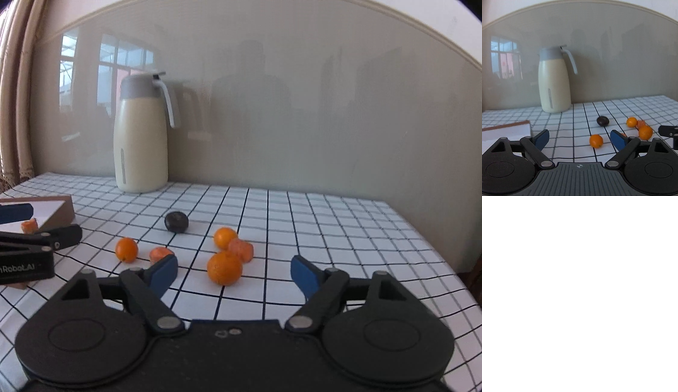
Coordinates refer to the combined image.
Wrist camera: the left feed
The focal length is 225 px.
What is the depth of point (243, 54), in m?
0.44
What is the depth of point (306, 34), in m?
0.40
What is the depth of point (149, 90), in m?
0.42
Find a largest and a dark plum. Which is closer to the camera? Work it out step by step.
Largest: pixel (224, 267), depth ~ 23.6 cm
Dark plum: pixel (177, 221), depth ~ 33.9 cm
Compare the depths: 23.6 < 33.9
Closer: largest
